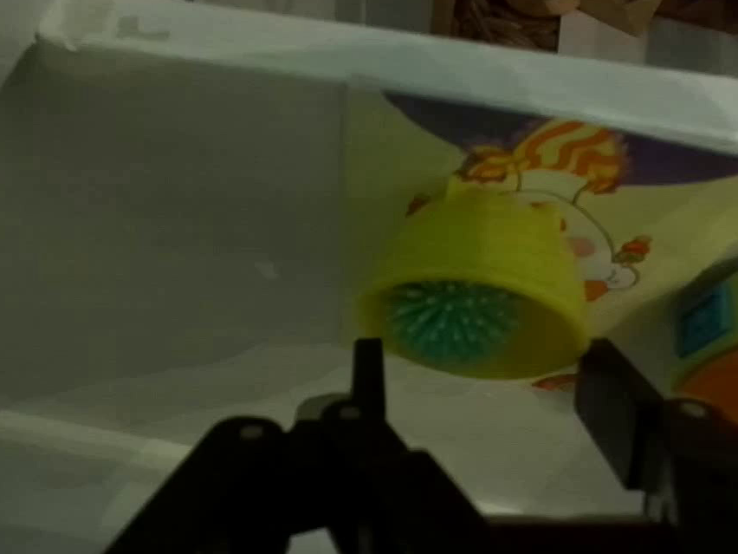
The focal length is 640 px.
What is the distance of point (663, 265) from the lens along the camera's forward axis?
17.5 cm

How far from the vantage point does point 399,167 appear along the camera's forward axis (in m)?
0.163

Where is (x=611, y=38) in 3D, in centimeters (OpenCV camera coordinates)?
(14.7, -14.5, 39.0)

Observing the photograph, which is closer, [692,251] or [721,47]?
[692,251]

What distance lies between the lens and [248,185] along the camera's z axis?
0.595ft

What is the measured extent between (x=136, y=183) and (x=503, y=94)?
111 mm

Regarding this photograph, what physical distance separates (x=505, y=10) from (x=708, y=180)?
289mm

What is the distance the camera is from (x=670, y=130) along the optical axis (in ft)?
0.460

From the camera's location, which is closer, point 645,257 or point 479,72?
point 479,72

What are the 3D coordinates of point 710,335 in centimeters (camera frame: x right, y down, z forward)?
(9.1, 1.6, 17.0)

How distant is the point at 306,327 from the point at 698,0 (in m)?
0.315

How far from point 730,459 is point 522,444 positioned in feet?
0.835

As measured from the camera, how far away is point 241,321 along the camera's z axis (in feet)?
0.842

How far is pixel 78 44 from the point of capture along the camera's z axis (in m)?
0.149

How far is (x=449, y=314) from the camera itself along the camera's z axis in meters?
0.166

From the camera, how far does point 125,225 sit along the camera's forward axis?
21.1 centimetres

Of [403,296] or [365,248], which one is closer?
[403,296]
